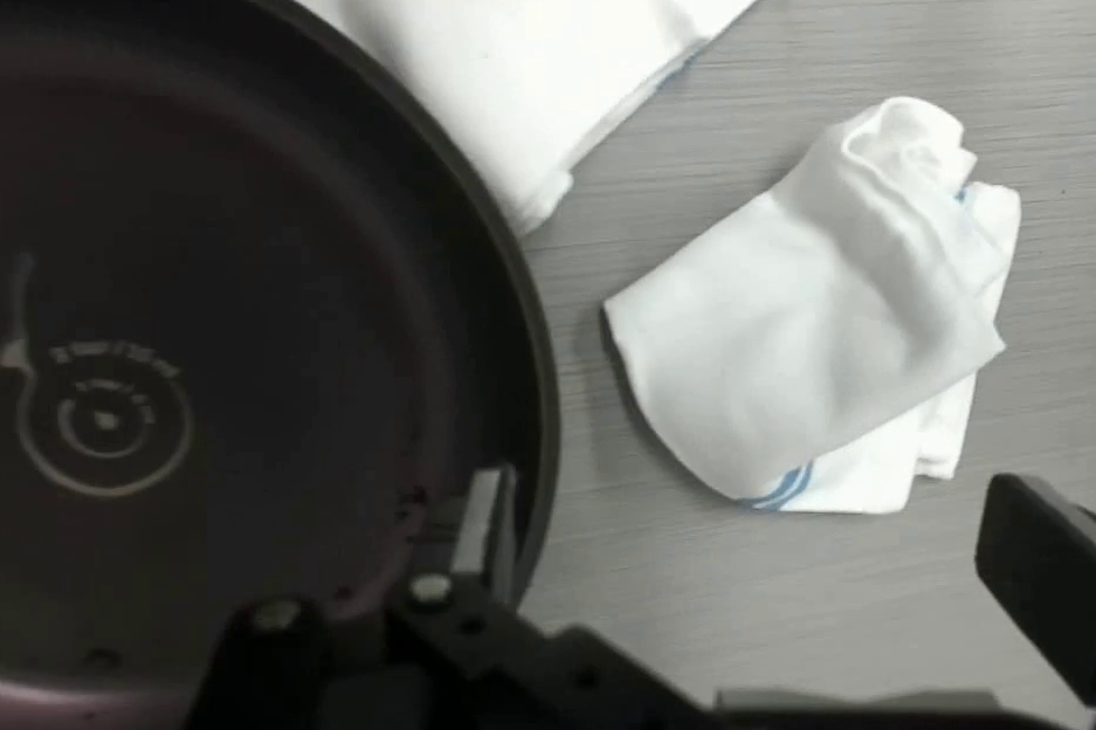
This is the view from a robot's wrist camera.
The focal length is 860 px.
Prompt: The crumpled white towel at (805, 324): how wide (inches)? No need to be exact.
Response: 7 in or so.

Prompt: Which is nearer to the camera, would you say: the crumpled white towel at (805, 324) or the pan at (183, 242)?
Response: The pan, I think.

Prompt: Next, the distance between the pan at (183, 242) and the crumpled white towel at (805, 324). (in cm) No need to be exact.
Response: About 24 cm.

